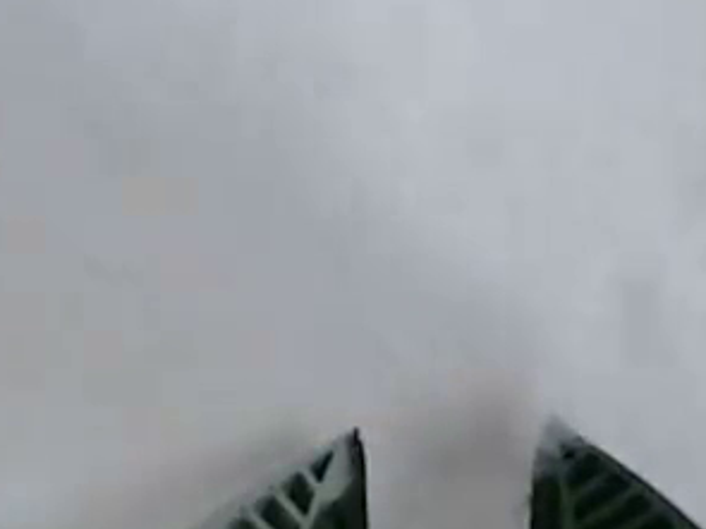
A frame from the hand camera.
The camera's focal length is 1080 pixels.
- How far is the spot at (218,250) from me, looking through this camera? [centimeters]
= 14.6
- Can you tell how far the spot at (336,317) is from the camera? [centimeters]
= 14.7
- Please report the distance between the lens and the spot at (532,271). [centimeters]
= 14.5
- does the camera sit more than 30 cm from the spot at (604,417)
= No.
